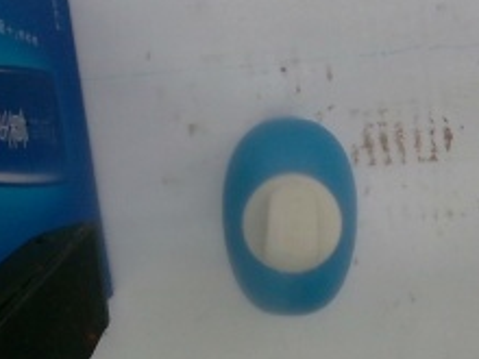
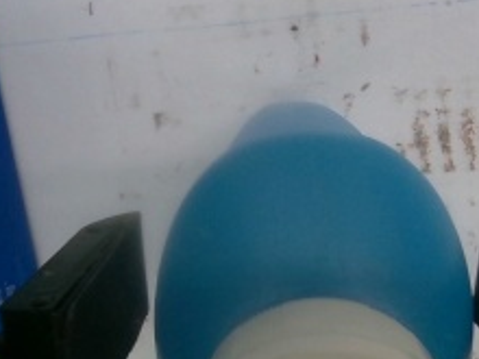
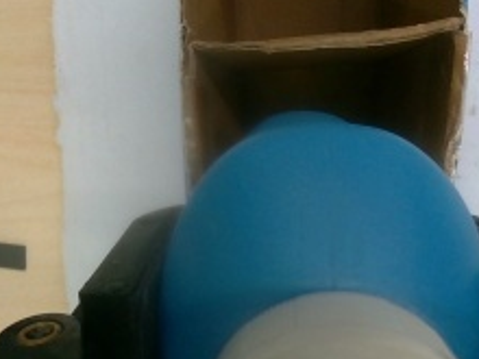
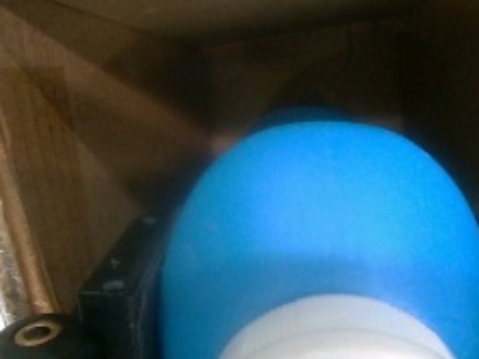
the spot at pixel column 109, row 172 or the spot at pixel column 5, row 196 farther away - the spot at pixel column 109, row 172
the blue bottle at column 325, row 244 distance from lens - 70mm
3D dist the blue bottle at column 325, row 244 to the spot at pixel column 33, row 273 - 47mm
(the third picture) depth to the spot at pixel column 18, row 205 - 396mm
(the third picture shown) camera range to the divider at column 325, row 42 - 171mm
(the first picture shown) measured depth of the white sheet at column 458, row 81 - 331mm
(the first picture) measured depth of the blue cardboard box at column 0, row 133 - 237mm
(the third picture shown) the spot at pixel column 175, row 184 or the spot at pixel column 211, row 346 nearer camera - the spot at pixel column 211, row 346
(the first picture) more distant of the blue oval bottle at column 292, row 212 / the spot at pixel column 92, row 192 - the spot at pixel column 92, row 192
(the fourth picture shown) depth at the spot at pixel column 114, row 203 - 105mm
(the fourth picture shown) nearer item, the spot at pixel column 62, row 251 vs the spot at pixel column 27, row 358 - the spot at pixel column 27, row 358
